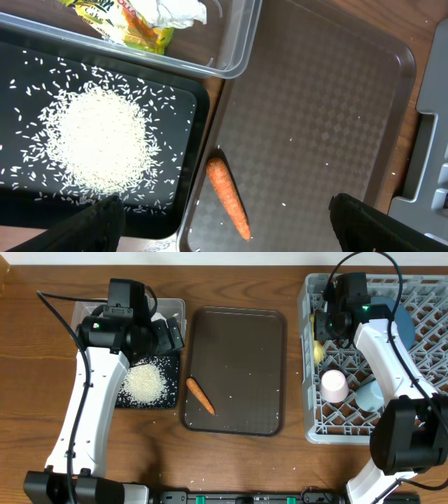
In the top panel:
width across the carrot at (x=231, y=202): 2.2 centimeters.
